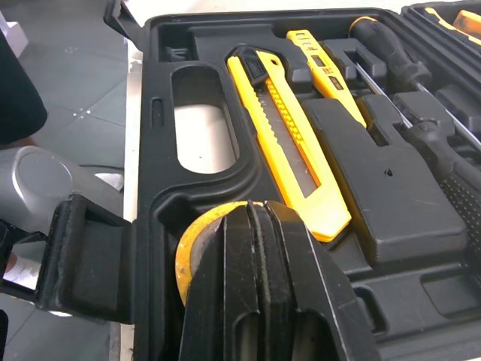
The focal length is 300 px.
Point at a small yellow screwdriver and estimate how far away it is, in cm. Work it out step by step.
Position in the image: (329, 83)
Edges: (314, 86), (339, 72)
Size in the image = √((339 - 314)² + (86 - 72)²) = 29 px
True size ≈ 1.8 cm
Depth = focal length · true size / size in the image = 300 · 1.8 / 29 = 18.6 cm
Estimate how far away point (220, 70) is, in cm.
16.5
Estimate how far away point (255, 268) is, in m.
0.06
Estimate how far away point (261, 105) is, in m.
0.16
